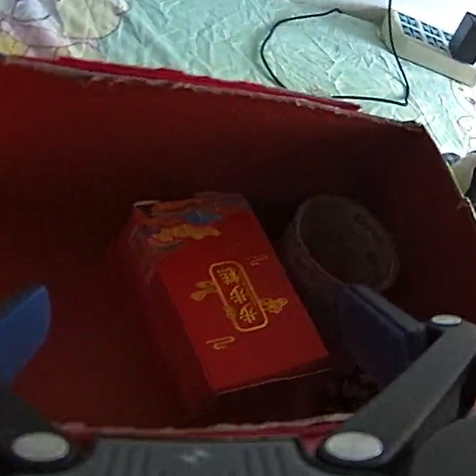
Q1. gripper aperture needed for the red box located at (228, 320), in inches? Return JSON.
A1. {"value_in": 3.5}

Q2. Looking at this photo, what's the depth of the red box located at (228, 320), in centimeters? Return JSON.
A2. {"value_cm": 29.0}

